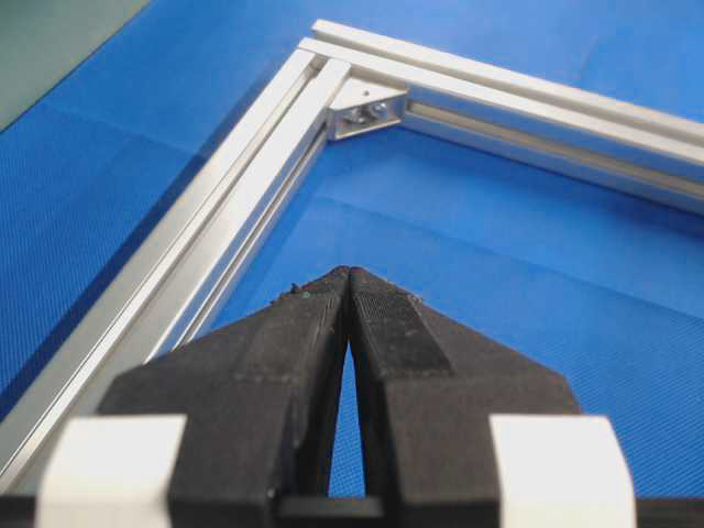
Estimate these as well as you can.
Prompt: Is it the case that the spot at pixel (x=584, y=510) lies farther from the camera than the spot at pixel (x=251, y=121)? Answer yes or no.
Response: No

Prompt: Depth reading at the spot at pixel (x=538, y=461), in centimeters? Roughly is fine. Just the number.
Response: 6

Prompt: the depth at the corner bracket seen at (x=370, y=107), in centimeters? Roughly is fine. Just the number.
Response: 34

Prompt: How much distance separates the camera from the spot at pixel (x=647, y=177), in centimeters? Roughly is fine. Just the number.
Response: 32

Prompt: How far back is the spot at pixel (x=48, y=230) relative to the spot at pixel (x=415, y=323), as seen by the camera, in centimeters? Roughly is fine. Just the number.
Response: 19

Prompt: The corner bracket seen at (x=370, y=107) and the spot at pixel (x=48, y=230): distance, in centimeters? Roughly is fine. Just the number.
Response: 16

